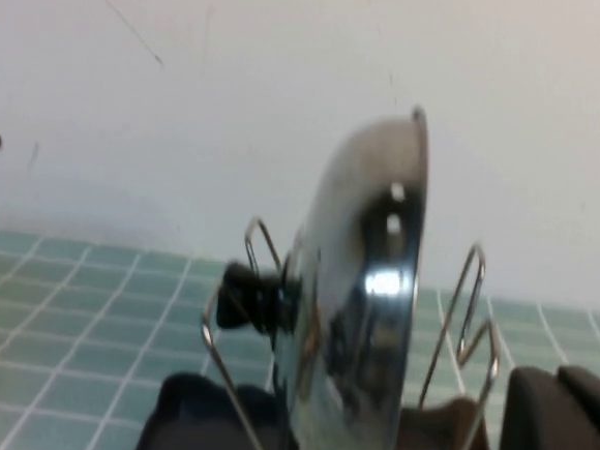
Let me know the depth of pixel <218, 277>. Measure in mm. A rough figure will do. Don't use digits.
Six hundred twelve millimetres

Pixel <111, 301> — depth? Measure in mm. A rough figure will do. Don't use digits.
Five hundred forty-seven millimetres

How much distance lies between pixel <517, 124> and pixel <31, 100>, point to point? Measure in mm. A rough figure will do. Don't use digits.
Four hundred forty-two millimetres

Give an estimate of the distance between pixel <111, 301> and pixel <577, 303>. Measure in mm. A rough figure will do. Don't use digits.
Four hundred fifty-two millimetres

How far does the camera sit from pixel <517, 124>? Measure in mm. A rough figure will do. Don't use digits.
Five hundred fifty-two millimetres

